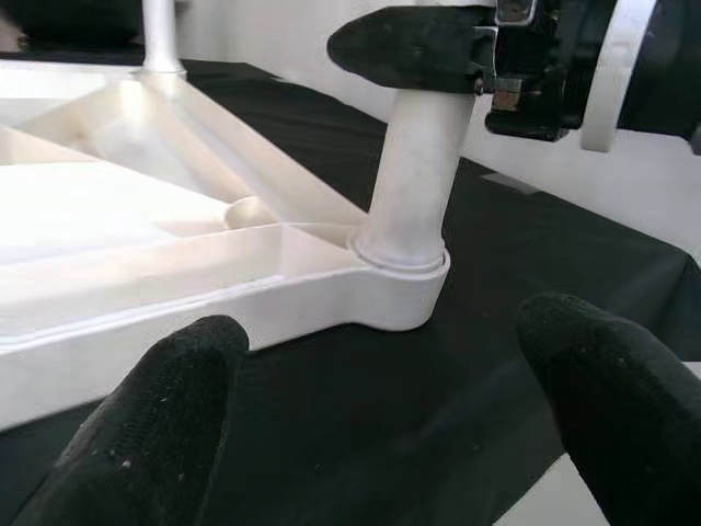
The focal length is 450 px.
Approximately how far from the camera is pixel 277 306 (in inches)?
8.03

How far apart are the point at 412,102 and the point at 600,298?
21.8cm

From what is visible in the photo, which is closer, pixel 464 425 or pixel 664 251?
pixel 464 425

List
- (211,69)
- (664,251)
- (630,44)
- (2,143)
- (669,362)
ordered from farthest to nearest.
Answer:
(211,69) > (664,251) > (2,143) > (630,44) > (669,362)

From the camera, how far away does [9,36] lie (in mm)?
880

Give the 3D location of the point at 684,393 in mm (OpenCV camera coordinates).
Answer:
(46, 18, 62)

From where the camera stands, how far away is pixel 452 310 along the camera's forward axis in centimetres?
25.8

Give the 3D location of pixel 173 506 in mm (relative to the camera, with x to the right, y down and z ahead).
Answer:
(-25, 34, 62)

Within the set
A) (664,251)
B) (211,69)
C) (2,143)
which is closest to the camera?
(2,143)

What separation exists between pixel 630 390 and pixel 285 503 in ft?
0.410

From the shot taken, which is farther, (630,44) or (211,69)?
(211,69)

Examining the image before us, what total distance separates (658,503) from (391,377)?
14.9 cm

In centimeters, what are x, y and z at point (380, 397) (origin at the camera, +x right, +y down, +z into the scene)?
(1.1, 6.0, 19.7)

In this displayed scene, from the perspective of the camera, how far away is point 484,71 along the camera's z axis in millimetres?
168

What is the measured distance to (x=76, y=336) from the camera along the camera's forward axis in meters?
0.157

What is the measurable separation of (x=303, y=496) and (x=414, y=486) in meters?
0.048

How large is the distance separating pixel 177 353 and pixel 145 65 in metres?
0.518

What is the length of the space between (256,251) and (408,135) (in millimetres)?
94

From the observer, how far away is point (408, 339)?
22.9 cm

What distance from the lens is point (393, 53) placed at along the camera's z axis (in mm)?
175

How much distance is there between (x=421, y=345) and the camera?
0.227 metres

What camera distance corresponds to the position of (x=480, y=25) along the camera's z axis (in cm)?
16.1

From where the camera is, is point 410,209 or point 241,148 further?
point 241,148
